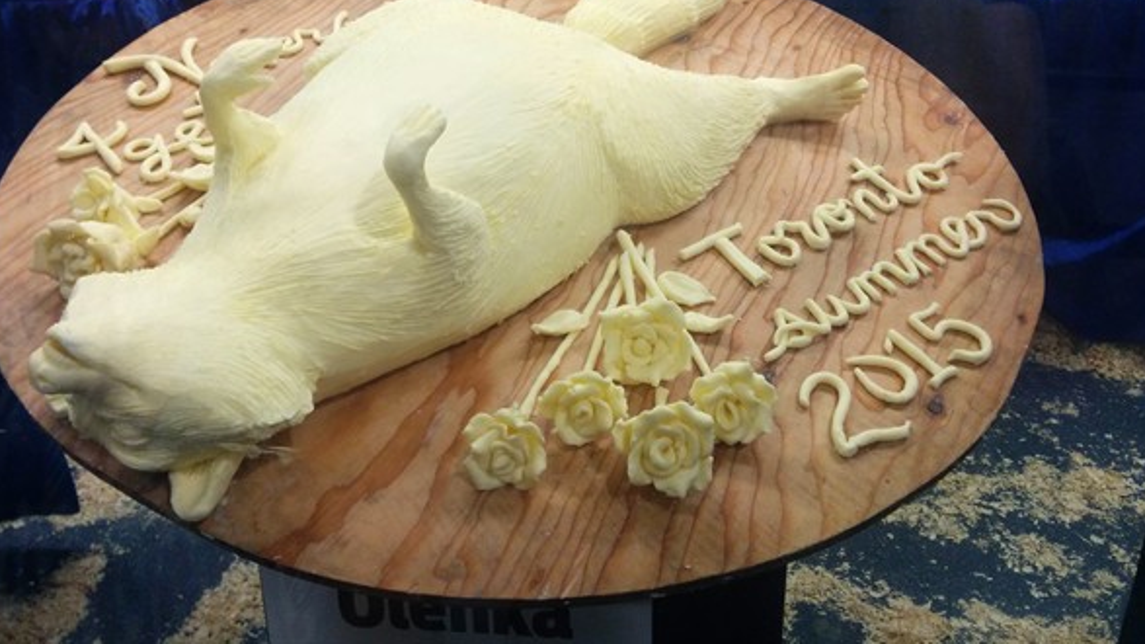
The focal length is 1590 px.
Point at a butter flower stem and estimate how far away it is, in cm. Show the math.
Location: (568, 340)
Opposite edges: (523, 414), (617, 260)
Apparent span = sqrt((617 - 523)^2 + (414 - 260)^2) = 180 px
Real span: about 16.4 cm
Distance = focal length * real span / apparent span = 1590 * 16.4 / 180 = 144.9 cm
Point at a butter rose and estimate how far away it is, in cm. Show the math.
Location: (82, 250)
Opposite edges: (34, 254), (137, 248)
Apparent span = sqrt((137 - 34)^2 + (254 - 248)^2) = 103 px
Real span: about 9.9 cm
Distance = focal length * real span / apparent span = 1590 * 9.9 / 103 = 152.8 cm
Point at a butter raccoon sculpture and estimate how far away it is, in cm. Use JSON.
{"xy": [398, 207], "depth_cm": 143.5}
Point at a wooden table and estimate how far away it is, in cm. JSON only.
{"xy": [582, 502], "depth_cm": 135.4}
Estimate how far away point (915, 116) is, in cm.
187.2
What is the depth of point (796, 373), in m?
1.496
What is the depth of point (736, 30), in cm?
200.9
